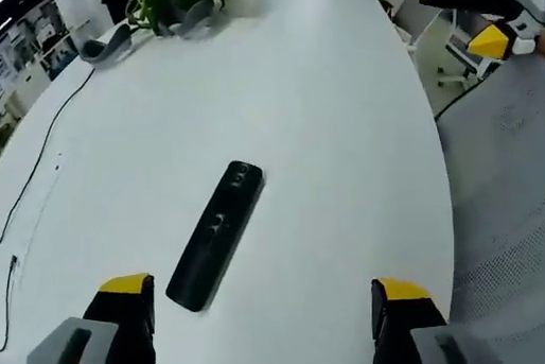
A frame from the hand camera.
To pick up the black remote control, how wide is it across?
Best guess: 4.1 cm.
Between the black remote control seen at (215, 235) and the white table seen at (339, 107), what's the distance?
21.9 cm or so.
